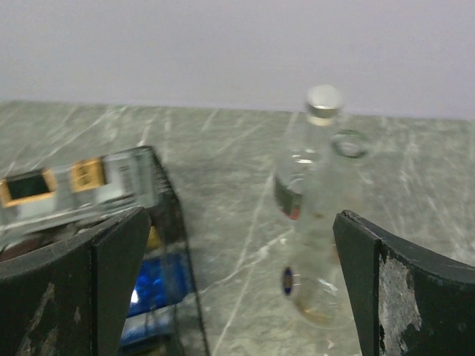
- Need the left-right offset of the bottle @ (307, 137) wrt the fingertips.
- right 6.5 cm
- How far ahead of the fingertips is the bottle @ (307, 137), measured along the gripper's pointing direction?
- 18.4 cm
